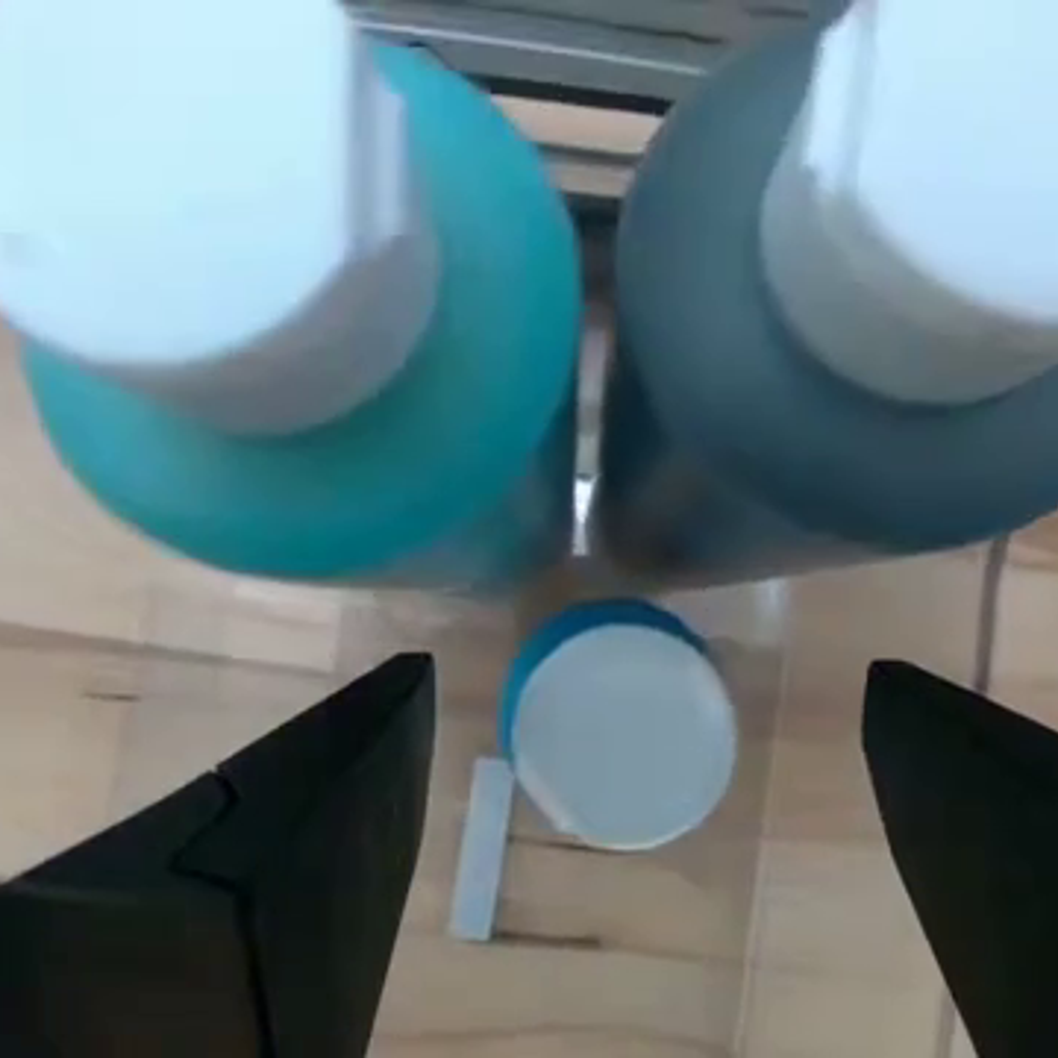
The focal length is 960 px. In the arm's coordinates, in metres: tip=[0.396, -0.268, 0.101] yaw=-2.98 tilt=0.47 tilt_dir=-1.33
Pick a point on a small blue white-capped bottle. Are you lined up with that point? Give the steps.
Small blue white-capped bottle: pixel (618, 724)
Where the gripper would land: (651, 693)
Gap right in the image ~ -0.005 m
Gap up in the image ~ -0.003 m
Image right, in the arm's axes = (cos(yaw), sin(yaw)) = (cos(-2.98), sin(-2.98)) = (-0.987, -0.161)
Image up, in the arm's axes = (-sin(yaw), cos(yaw)) = (0.161, -0.987)
Move = gap right * image right + gap up * image up = -0.005 * (-0.987, -0.161) + (-0.003) * (0.161, -0.987) = (0.004, 0.004) m
New position = tip + move = (0.396, -0.268) + (0.004, 0.004) = (0.400, -0.264) m
Length of the move = sqrt(0.004**2 + 0.004**2) = 0.006 m
Lined up (within 0.02 m)? 0.006 < 0.02, so yes
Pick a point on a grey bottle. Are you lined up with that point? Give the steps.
Grey bottle: pixel (915, 357)
Where the gripper would land: (651, 693)
Gap right in the image ~ 0.016 m
Gap up in the image ~ 0.027 m
Image right, in the arm's axes = (cos(yaw), sin(yaw)) = (cos(-2.98), sin(-2.98)) = (-0.987, -0.161)
Image up, in the arm's axes = (-sin(yaw), cos(yaw)) = (0.161, -0.987)
Move = gap right * image right + gap up * image up = 0.016 * (-0.987, -0.161) + 0.027 * (0.161, -0.987) = (-0.011, -0.029) m
New position = tip + move = (0.396, -0.268) + (-0.011, -0.029) = (0.385, -0.297) m
Length of the move = sqrt((-0.011)**2 + (-0.029)**2) = 0.031 m
Lined up (within 0.02 m)? 0.031 >= 0.02, so no
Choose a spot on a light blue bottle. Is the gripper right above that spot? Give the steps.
Light blue bottle: pixel (312, 357)
Where the gripper would land: (651, 693)
Gap right in the image ~ -0.024 m
Gap up in the image ~ 0.025 m
Image right, in the arm's axes = (cos(yaw), sin(yaw)) = (cos(-2.98), sin(-2.98)) = (-0.987, -0.161)
Image up, in the arm's axes = (-sin(yaw), cos(yaw)) = (0.161, -0.987)
Move = gap right * image right + gap up * image up = -0.024 * (-0.987, -0.161) + 0.025 * (0.161, -0.987) = (0.028, -0.021) m
New position = tip + move = (0.396, -0.268) + (0.028, -0.021) = (0.424, -0.289) m
Length of the move = sqrt(0.028**2 + (-0.021)**2) = 0.035 m
Lined up (within 0.02 m)? 0.035 >= 0.02, so no
